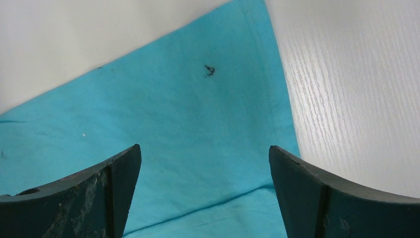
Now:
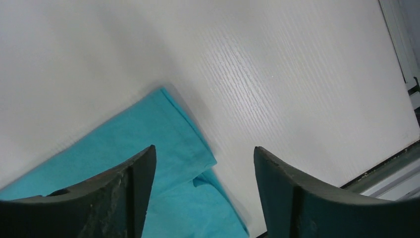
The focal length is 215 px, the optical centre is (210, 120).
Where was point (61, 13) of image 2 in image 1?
[206, 12]
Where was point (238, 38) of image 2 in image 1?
[389, 66]
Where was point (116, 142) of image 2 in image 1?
[220, 145]
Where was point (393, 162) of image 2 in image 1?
out of view
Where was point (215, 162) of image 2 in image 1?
hidden
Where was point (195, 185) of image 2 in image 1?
hidden
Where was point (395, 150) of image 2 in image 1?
out of view
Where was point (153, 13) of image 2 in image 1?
[297, 24]
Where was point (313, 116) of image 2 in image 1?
out of view
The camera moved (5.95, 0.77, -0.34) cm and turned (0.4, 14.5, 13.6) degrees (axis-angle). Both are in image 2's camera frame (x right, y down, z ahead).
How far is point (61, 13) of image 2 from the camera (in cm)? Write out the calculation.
Same point in image 1: (206, 12)
Lens distortion: small
With the camera's turn undone = (206, 12) rotated by (-0.4, -14.5, -13.6) degrees = (124, 19)
Shift in x = 124 - 61 = 63 px
Pixels from centre = 124 - 210 = -86 px
Depth = (focal length × move right - pixels from centre × move ahead) / shift = (215 × 5.95 - (-86) × (-0.34)) / 63 = (1279.25 - 29.24) / 63 = 1250.01 / 63 = 19.8 cm
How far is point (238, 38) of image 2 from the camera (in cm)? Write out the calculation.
Same point in image 1: (389, 66)
Lens distortion: small
With the camera's turn undone = (389, 66) rotated by (-0.4, -14.5, -13.6) degrees = (298, 46)
Shift in x = 298 - 238 = 60 px
Pixels from centre = 298 - 210 = 88 px
Depth = (focal length × move right - pixels from centre × move ahead) / shift = (215 × 5.95 - 88 × (-0.34)) / 60 = (1279.25 - (-29.92)) / 60 = 1309.17 / 60 = 21.8 cm
